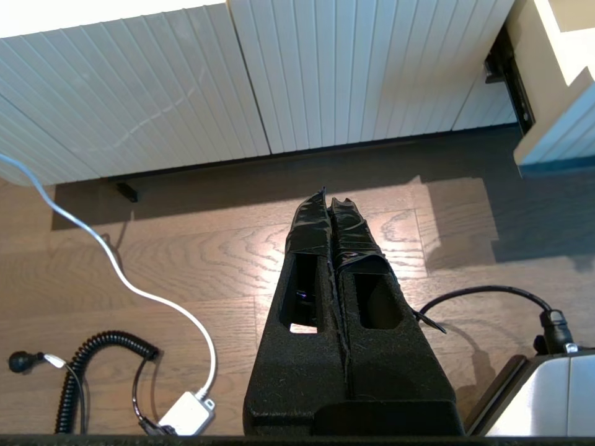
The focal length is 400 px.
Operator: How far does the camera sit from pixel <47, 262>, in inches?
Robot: 31.6in
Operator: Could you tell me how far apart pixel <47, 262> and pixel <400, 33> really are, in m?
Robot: 0.759m
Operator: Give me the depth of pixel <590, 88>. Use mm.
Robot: 331mm
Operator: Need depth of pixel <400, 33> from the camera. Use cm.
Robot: 47.2cm
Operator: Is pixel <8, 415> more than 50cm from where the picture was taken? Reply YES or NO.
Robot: YES
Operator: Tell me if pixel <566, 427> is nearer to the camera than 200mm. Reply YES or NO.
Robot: NO
